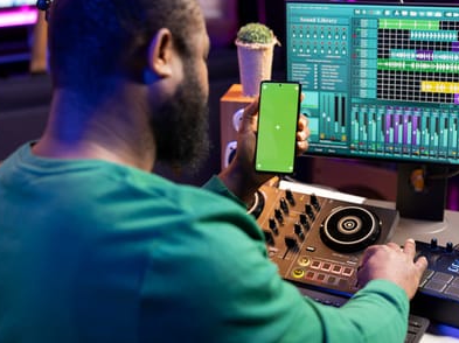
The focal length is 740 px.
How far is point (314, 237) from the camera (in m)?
1.562
